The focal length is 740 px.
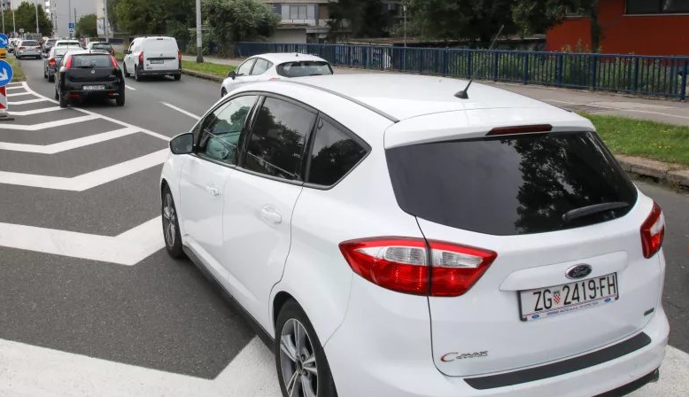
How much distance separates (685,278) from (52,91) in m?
23.7

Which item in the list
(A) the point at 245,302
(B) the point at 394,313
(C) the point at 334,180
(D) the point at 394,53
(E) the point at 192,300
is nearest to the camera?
(B) the point at 394,313

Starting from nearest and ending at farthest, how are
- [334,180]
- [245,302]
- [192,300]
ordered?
[334,180] → [245,302] → [192,300]

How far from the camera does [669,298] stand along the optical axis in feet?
17.3

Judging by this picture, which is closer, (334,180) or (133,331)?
(334,180)

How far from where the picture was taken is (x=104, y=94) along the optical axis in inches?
778

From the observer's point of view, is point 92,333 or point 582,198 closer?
point 582,198

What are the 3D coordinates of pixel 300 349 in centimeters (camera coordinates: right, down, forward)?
(-20, 69, 343)

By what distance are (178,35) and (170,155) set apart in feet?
168

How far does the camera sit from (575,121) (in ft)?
11.1

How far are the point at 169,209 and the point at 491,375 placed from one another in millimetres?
3740

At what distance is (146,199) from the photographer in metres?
8.44

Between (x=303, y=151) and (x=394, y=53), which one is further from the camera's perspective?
(x=394, y=53)

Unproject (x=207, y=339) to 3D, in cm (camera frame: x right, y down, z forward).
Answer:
(-84, 87, 461)

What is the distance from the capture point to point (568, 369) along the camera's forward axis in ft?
9.87

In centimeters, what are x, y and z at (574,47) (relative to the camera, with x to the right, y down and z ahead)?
(1083, -711, 3484)

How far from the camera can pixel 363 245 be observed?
9.63 ft

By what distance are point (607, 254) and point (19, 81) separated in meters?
31.6

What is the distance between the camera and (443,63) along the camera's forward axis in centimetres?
2593

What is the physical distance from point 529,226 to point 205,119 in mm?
3103

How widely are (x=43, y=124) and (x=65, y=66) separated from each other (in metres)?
4.55

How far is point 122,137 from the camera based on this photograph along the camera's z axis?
13636mm

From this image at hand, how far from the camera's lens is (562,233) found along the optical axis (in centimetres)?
301
